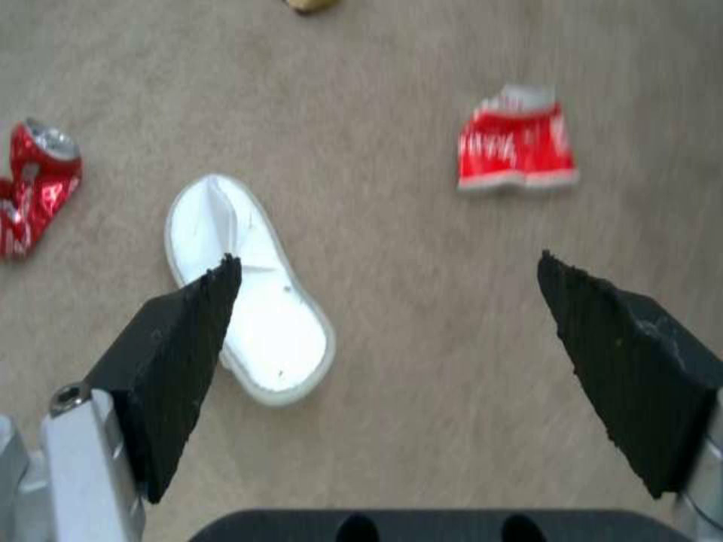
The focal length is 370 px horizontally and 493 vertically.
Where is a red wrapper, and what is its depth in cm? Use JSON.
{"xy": [517, 143], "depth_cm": 46.8}
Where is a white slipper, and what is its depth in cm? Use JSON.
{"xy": [257, 301], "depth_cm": 34.6}
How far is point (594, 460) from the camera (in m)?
0.35
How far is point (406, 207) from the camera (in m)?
0.46
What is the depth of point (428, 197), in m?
0.47
